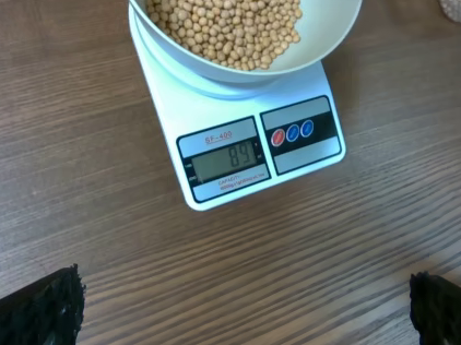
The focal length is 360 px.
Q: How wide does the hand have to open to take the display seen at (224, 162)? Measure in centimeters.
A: Maybe 2 cm.
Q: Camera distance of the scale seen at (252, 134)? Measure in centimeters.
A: Maybe 30 cm.
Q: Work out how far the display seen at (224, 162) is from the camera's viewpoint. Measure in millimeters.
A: I'd say 291 mm.
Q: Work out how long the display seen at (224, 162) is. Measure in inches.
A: I'd put the display seen at (224, 162) at 2 in.
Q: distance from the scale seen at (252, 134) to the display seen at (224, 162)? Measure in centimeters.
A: About 3 cm apart.
